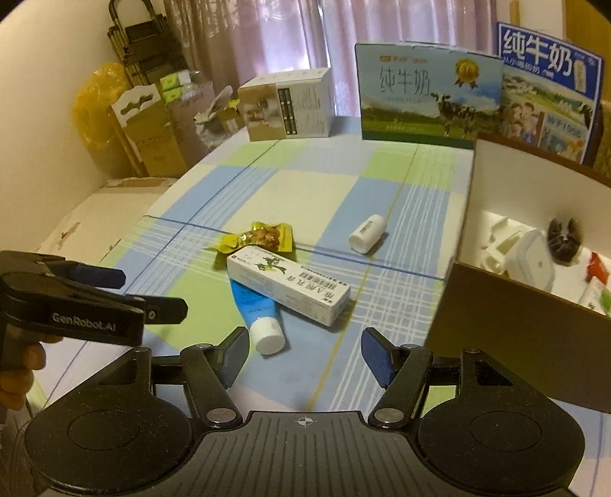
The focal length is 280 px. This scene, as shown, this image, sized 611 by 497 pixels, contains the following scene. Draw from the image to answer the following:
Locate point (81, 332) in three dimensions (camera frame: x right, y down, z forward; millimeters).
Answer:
(-106, 32, 102)

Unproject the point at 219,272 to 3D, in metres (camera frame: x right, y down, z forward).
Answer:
(-0.105, 0.009, 0.341)

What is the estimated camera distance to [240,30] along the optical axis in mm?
1201

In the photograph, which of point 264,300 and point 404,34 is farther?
point 404,34

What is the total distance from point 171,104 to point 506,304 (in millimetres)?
1282

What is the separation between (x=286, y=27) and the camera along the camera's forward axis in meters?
1.127

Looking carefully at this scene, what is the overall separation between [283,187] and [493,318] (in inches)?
14.49

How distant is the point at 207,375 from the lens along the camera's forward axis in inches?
2.94

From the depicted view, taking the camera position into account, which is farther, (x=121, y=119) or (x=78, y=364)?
(x=121, y=119)

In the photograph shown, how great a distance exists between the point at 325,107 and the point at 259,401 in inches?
20.97

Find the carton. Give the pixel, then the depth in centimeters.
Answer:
(288, 290), 26.4 centimeters

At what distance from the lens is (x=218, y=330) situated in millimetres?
283

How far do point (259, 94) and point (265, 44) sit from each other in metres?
1.147

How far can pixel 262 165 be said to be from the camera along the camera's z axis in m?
0.513

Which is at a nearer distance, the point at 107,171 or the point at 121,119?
the point at 121,119

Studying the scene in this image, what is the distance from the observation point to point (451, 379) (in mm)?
79

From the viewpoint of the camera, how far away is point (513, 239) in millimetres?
266

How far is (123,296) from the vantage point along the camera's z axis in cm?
14.0
